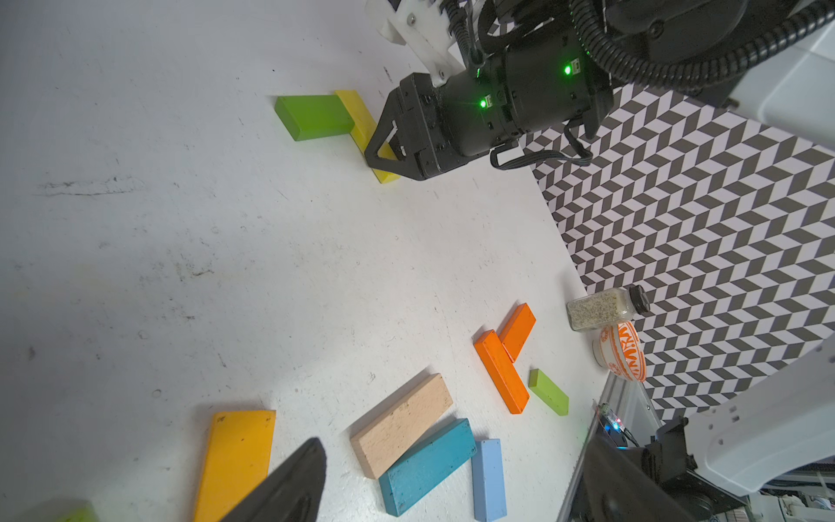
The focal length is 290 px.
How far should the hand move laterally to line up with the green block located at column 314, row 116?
10.9 centimetres to the left
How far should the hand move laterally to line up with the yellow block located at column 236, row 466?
10.8 centimetres to the left
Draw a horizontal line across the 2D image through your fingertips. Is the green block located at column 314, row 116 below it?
no
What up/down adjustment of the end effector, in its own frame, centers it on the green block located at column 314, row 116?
9.0 centimetres up
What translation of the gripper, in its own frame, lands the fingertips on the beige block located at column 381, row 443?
4.3 centimetres to the left, 10.9 centimetres down, 7.6 centimetres forward
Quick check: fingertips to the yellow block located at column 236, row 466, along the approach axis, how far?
approximately 3.3 centimetres
